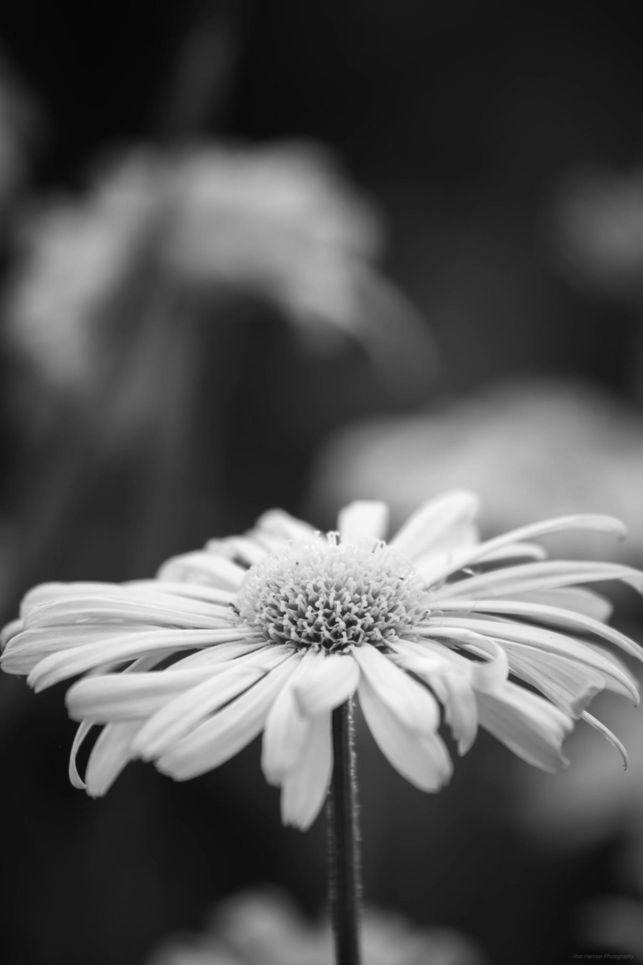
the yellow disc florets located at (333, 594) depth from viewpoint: 17 centimeters
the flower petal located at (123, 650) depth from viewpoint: 15 centimeters
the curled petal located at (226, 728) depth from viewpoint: 14 centimeters
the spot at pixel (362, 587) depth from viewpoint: 17 centimeters
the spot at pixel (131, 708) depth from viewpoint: 14 centimeters
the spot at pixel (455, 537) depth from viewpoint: 19 centimeters
